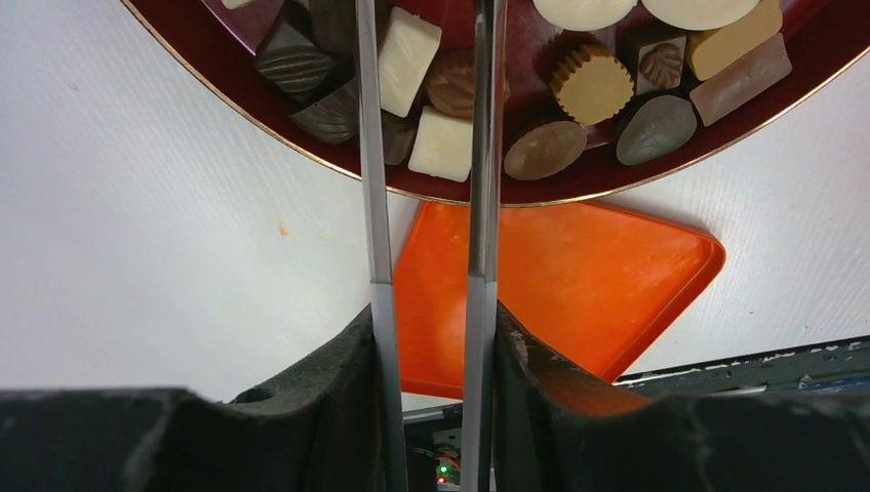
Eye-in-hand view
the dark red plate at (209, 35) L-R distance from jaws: left: 81 mm
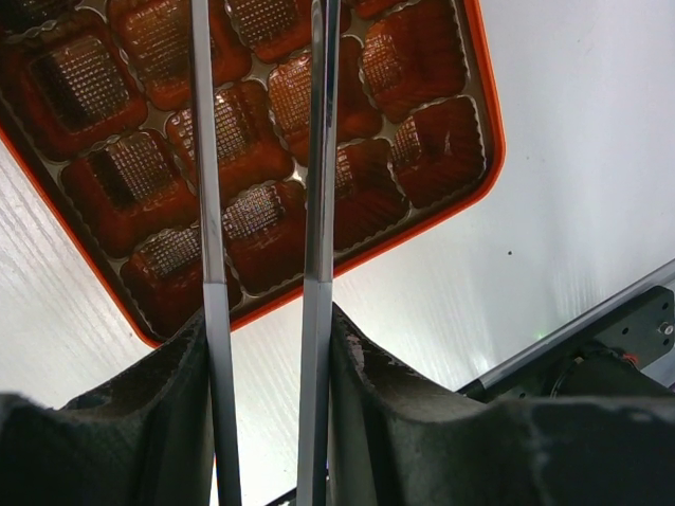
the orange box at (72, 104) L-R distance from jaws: left: 76 mm
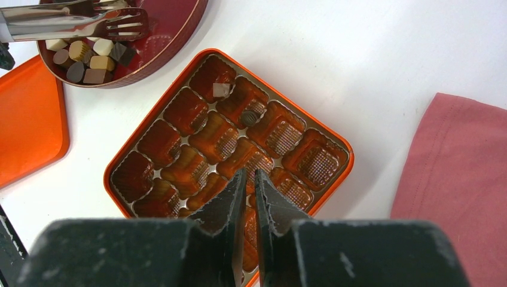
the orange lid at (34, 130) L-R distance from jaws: left: 327 mm
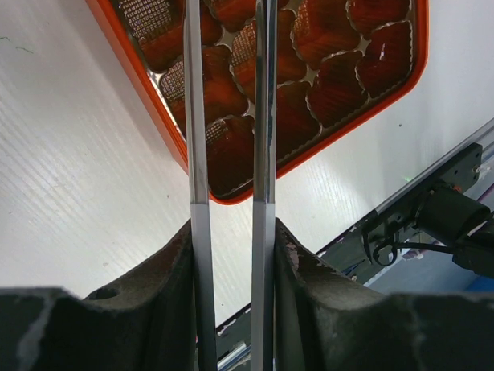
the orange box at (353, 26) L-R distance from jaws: right: 75 mm
